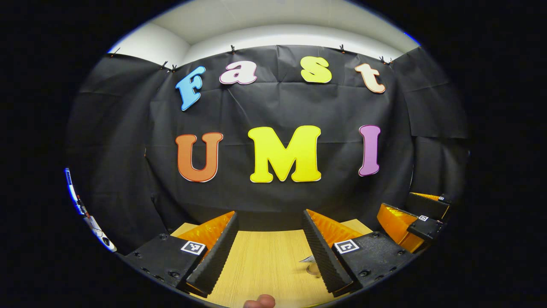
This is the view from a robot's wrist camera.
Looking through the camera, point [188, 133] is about 13 inches away.
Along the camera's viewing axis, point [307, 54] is 12 inches out.
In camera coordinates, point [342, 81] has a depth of 12 inches.
